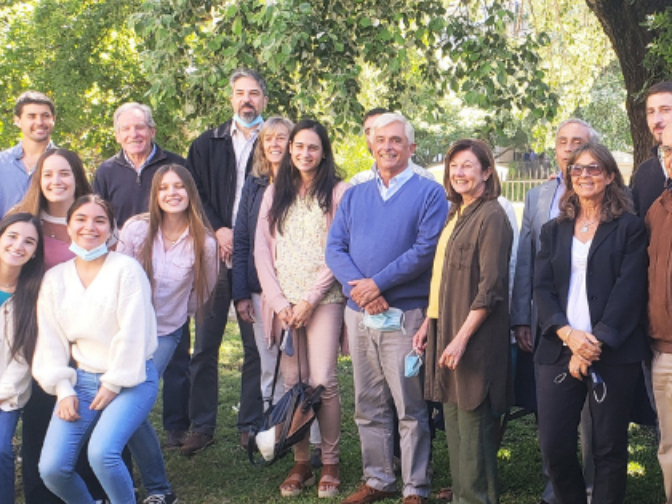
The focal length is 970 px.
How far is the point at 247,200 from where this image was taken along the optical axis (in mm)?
5946

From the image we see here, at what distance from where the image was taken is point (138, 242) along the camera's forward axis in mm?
5789

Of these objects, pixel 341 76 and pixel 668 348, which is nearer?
pixel 668 348

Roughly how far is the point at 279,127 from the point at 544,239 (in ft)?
6.74

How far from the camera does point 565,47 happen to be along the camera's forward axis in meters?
10.9

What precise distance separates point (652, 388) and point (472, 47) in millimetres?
3510

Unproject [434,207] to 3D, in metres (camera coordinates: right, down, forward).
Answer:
(0.52, -0.24, 5.14)

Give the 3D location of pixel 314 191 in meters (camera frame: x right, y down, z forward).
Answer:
(-0.11, -0.34, 5.59)

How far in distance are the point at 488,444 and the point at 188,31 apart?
4028 mm

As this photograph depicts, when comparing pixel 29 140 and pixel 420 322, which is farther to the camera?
pixel 29 140

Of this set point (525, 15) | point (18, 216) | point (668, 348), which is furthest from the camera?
point (525, 15)

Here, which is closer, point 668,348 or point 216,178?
point 668,348

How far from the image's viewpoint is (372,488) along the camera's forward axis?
535 cm

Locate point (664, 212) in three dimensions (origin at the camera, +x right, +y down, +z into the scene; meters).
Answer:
(1.44, -0.18, 4.12)

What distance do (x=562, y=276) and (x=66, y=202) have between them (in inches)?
109

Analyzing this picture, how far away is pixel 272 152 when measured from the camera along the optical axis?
583cm

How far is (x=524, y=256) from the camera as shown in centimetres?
483

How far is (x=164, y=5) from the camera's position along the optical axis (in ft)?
23.6

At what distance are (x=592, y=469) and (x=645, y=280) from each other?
41.3 inches

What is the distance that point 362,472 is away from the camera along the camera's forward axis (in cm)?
584

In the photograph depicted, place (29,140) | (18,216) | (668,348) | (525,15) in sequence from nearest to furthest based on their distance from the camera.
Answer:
1. (668,348)
2. (18,216)
3. (29,140)
4. (525,15)

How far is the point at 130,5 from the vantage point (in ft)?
52.3

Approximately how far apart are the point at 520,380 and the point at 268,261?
1.62 meters
